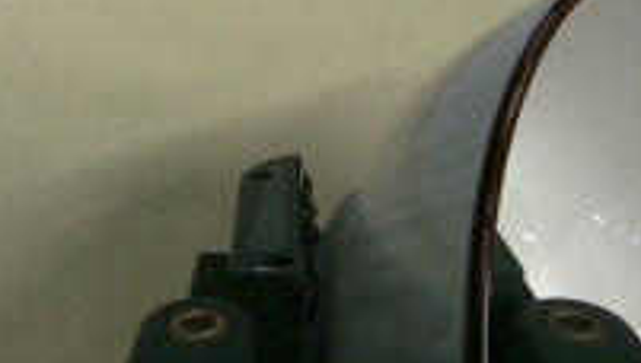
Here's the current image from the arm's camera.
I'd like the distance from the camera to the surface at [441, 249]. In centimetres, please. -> 8.1
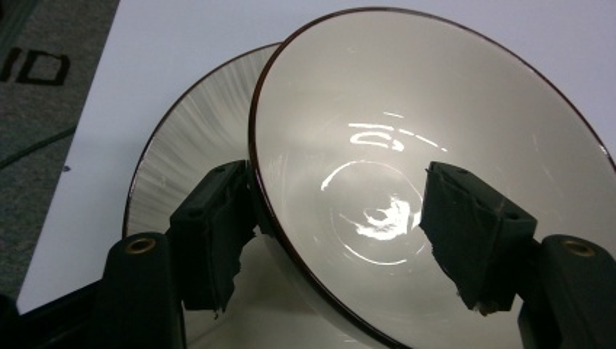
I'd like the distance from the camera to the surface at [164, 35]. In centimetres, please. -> 17.7
